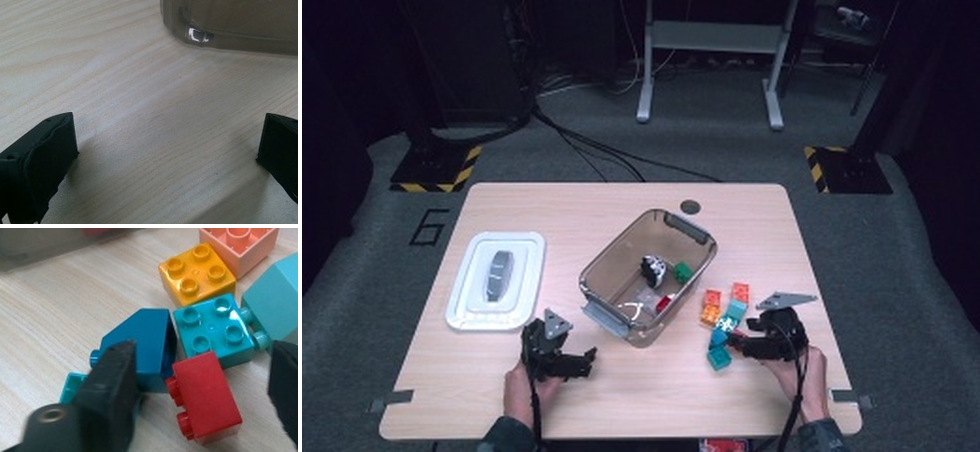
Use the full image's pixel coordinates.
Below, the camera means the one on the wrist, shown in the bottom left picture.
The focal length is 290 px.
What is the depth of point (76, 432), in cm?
5.9
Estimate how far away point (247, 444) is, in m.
0.134
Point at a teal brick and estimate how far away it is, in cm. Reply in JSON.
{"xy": [214, 328], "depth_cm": 13.9}
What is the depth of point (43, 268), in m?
0.196
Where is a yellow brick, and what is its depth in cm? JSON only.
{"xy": [197, 274], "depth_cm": 15.5}
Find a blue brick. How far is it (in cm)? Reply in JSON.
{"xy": [140, 339], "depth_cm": 12.9}
